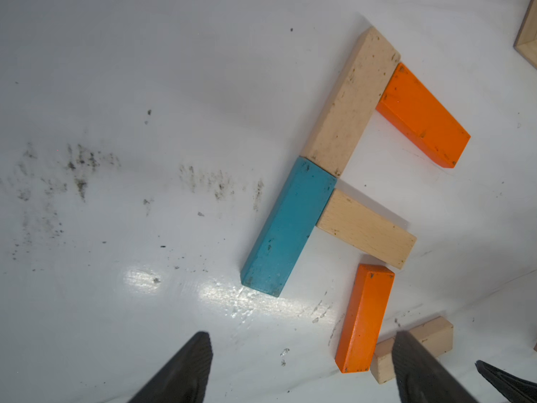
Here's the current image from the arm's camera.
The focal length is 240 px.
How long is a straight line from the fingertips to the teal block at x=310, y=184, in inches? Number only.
3.7
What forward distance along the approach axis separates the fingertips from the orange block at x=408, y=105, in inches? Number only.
4.9
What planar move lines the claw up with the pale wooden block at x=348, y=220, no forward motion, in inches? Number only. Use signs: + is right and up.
1.3, 0.0
